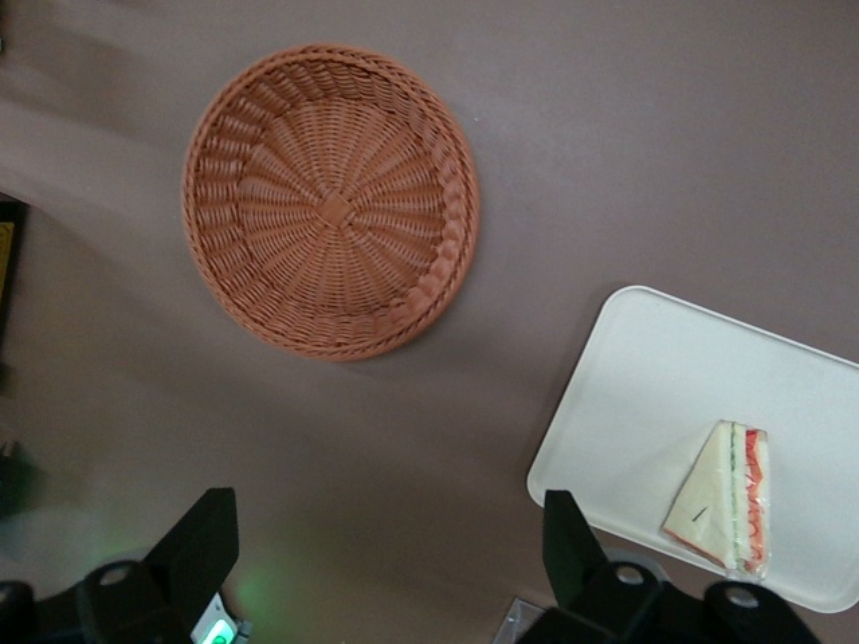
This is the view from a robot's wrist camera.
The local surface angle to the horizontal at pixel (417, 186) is 6°.
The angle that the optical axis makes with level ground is 76°.
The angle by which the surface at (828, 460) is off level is 0°.
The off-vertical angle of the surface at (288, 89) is 31°.
